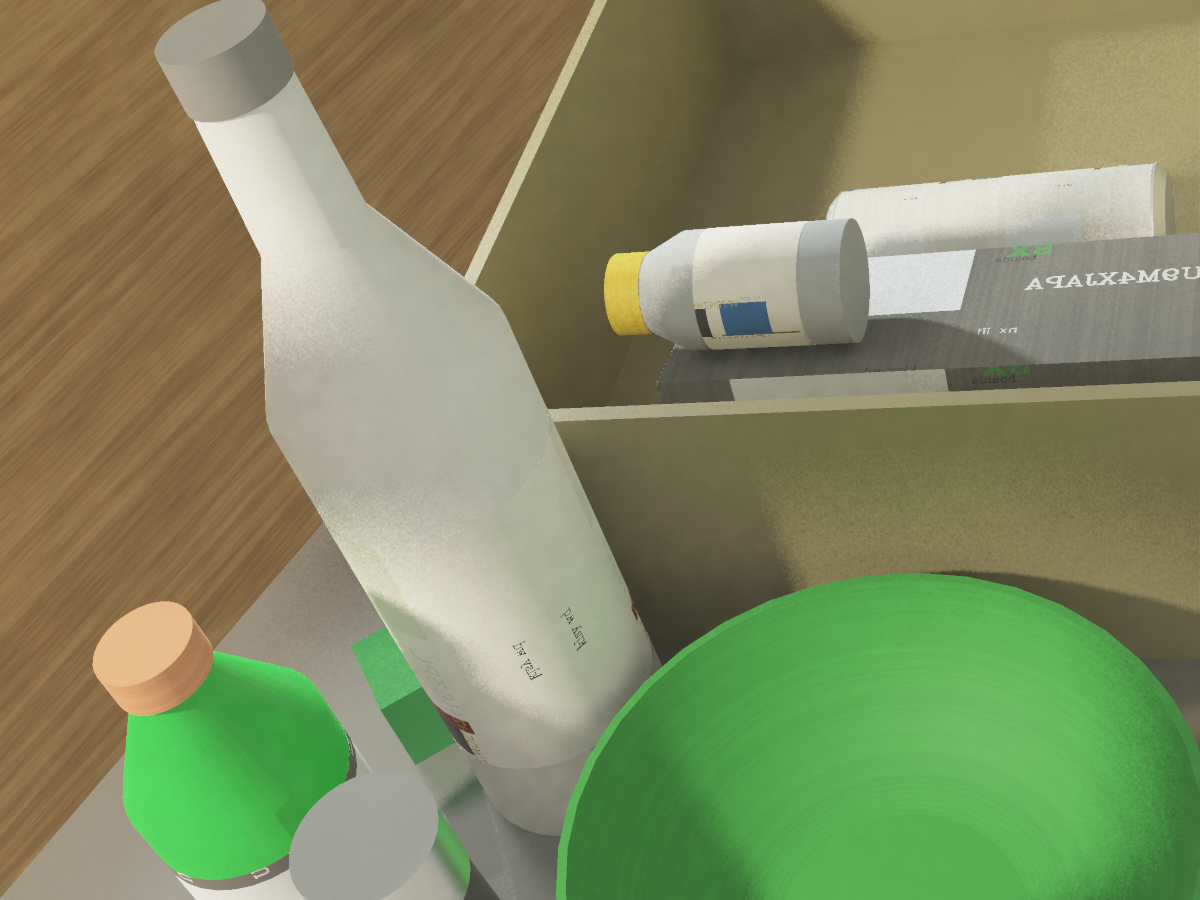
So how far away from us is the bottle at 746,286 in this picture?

~59.7 cm

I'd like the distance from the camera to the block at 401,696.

~62.4 cm

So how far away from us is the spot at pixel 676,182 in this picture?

~84.1 cm

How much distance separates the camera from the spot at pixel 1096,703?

~52.8 cm

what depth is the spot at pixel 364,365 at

~47.0 cm

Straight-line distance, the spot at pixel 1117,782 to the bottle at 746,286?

~20.3 cm

